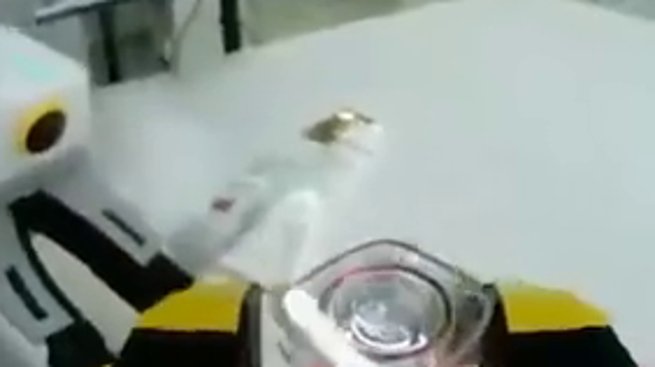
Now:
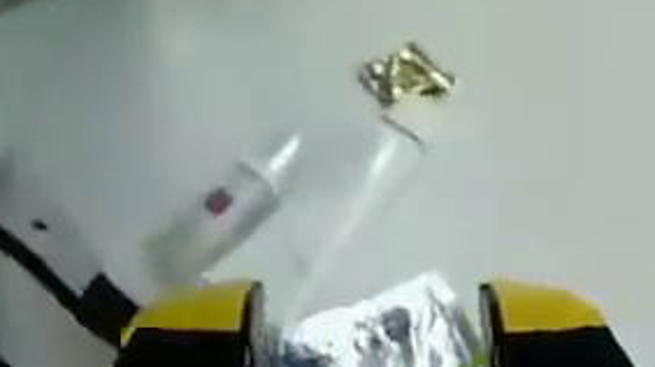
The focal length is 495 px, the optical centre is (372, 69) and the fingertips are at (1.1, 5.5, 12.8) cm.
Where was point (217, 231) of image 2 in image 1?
[226, 225]
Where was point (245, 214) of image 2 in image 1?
[244, 214]
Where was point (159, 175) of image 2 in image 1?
[153, 208]
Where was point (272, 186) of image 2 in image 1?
[261, 193]
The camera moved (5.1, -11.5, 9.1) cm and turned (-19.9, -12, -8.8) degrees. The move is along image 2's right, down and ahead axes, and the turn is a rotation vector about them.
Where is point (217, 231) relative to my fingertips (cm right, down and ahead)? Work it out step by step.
In image 1: (226, 225)
Lens distortion: significant, but it mostly cancels in the depth
Without the rotation = (226, 225) rotated by (19.9, 12, 8.8) degrees = (330, 31)
Disparity in y = 31 − 231 = -200 px
Pixels from centre = 31 − 69 = -38 px
Depth = (focal length × move down − pixels from centre × move ahead) ÷ disparity = (495 × (-11.5) − (-38) × 9.1) ÷ (-200) = (-5692.5 − (-345.8)) ÷ (-200) = -5346.7 ÷ (-200) = 26.7 cm
Right of the camera ≈ -9.1 cm
Down from the camera ≈ 9.4 cm
Offset = (right, down, depth) − fingertips = (-9.1, 9.4, 26.7) − (1.1, 5.5, 12.8) = (-10.2, 3.9, 13.9) cm
If I closed now, would that point be between the fingertips? no
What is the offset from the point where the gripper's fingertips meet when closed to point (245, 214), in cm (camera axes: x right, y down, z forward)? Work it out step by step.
In image 1: (244, 214)
Lens distortion: small
Without the rotation = (244, 214) rotated by (19.9, 12, 8.8) degrees = (347, 24)
Disparity in y = 24 − 214 = -190 px
Pixels from centre = 24 − 69 = -45 px
Depth = (focal length × move down − pixels from centre × move ahead) ÷ disparity = (495 × (-11.5) − (-45) × 9.1) ÷ (-190) = (-5692.5 − (-409.5)) ÷ (-190) = -5283 ÷ (-190) = 27.8 cm
Right of the camera ≈ -7.6 cm
Down from the camera ≈ 8.7 cm
Offset = (right, down, depth) − fingertips = (-7.6, 8.7, 27.8) − (1.1, 5.5, 12.8) = (-8.7, 3.2, 15.0) cm
If I closed now, would that point be between the fingertips? no
